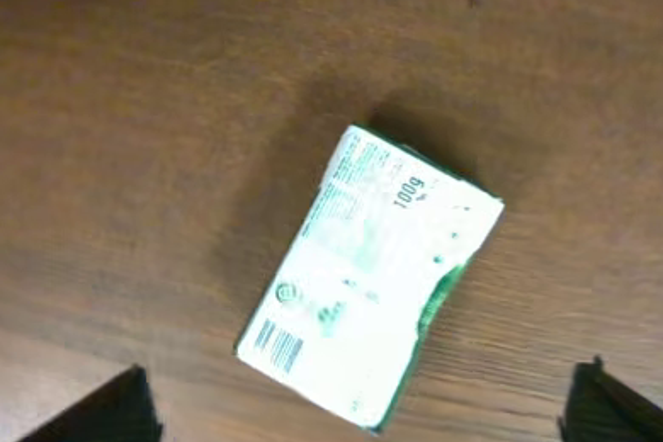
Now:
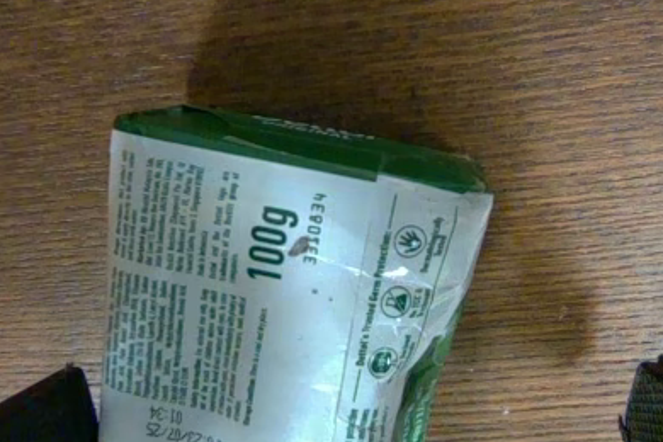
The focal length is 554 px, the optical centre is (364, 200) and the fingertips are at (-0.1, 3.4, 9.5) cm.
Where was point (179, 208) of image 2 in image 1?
[374, 165]
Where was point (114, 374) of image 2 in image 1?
[309, 231]
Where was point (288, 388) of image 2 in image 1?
[393, 258]
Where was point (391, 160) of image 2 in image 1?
[467, 177]
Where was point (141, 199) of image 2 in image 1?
[357, 157]
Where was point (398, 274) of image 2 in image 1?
[457, 223]
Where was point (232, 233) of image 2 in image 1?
[393, 183]
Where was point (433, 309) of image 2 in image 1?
[465, 245]
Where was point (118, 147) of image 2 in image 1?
[352, 132]
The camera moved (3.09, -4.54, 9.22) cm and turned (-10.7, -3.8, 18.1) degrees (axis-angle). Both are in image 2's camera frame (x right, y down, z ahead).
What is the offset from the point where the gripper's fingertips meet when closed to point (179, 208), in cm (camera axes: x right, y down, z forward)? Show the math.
Same point in image 1: (374, 165)
Lens distortion: small
Without the rotation = (374, 165) rotated by (10.7, 3.8, -18.1) degrees = (383, 53)
Parallax in x = 383 - 179 = 204 px
Pixels from centre = 383 - 364 = 19 px
Depth = (focal length * move right - pixels from centre * move ahead) / parallax = (554 * 3.09 - 19 * 9.22) / 204 = (1711.86 - 175.18) / 204 = 1536.68 / 204 = 7.5 cm
Right of the camera = (x - centre x) * depth / focal length = (179 - 364) * 7.5 / 554 = -2.5 cm
Down from the camera = (y - centre y) * depth / focal length = (208 - 200) * 7.5 / 554 = 0.1 cm
From the fingertips = (right, down, depth) - fingertips = (-2.5, 0.1, 7.5) - (-0.1, 3.4, 9.5) = (-2.4, -3.3, -2.0) cm
Would the fingertips close on that exact spot? no
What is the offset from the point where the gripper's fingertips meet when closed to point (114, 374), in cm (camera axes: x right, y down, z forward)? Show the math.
Same point in image 1: (309, 231)
Lens distortion: small
Without the rotation = (309, 231) rotated by (10.7, 3.8, -18.1) degrees = (341, 139)
Parallax in y = 139 - 374 = -235 px
Pixels from centre = 139 - 200 = -61 px
Depth = (focal length * move down - pixels from centre * move ahead) / parallax = (554 * (-4.54) - (-61) * 9.22) / (-235) = (-2515.16 - (-562.42)) / (-235) = -1952.74 / (-235) = 8.3 cm
Right of the camera = (x - centre x) * depth / focal length = (114 - 364) * 8.3 / 554 = -3.7 cm
Down from the camera = (y - centre y) * depth / focal length = (374 - 200) * 8.3 / 554 = 2.6 cm
From the fingertips = (right, down, depth) - fingertips = (-3.7, 2.6, 8.3) - (-0.1, 3.4, 9.5) = (-3.6, -0.8, -1.2) cm
Would the fingertips close on that exact spot? maybe
